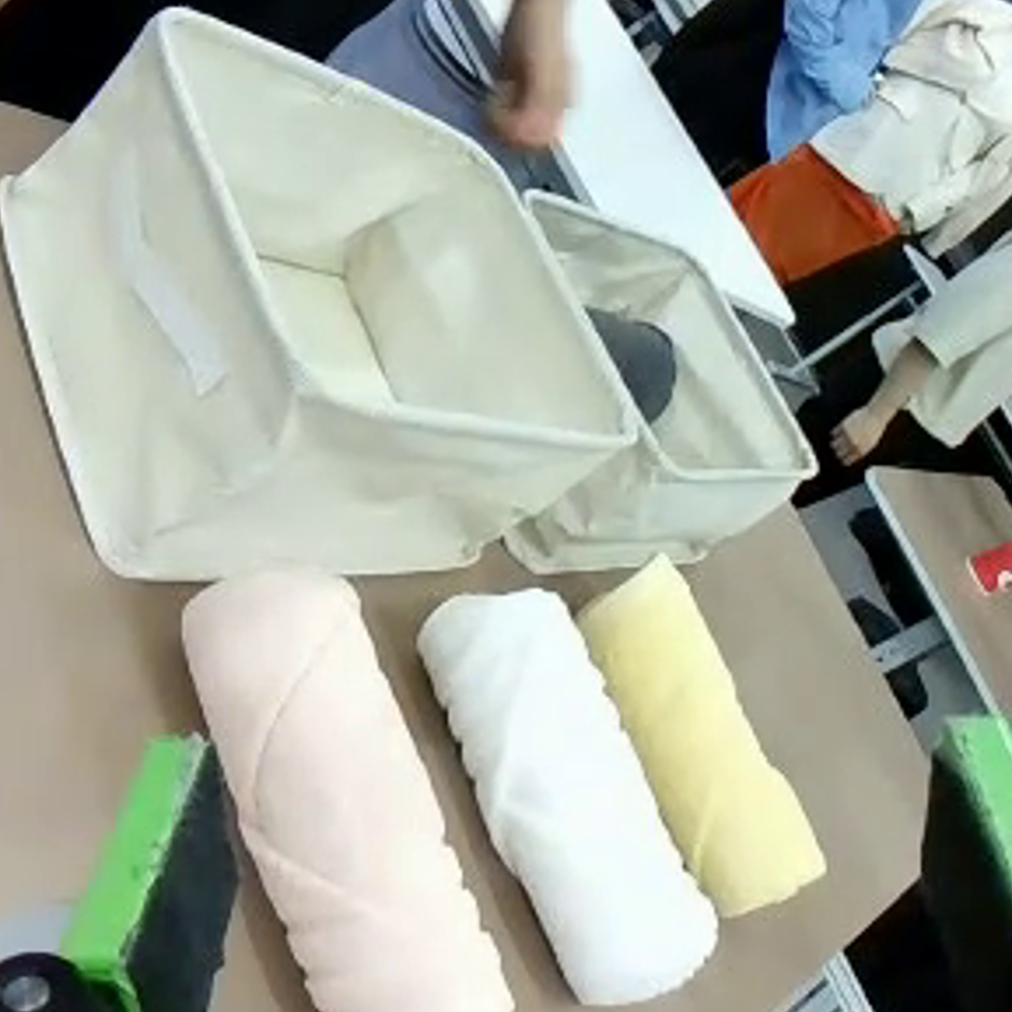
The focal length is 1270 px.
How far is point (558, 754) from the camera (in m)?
0.587
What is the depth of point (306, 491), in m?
0.524
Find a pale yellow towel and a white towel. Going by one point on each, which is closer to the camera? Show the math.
Pale yellow towel: pixel (740, 824), depth: about 69.5 cm
White towel: pixel (576, 824), depth: about 57.1 cm
Compare the depths: 57.1 < 69.5
Closer to the camera: white towel
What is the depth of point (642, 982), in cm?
54.7
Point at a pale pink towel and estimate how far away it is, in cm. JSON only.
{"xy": [327, 775], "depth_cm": 46.0}
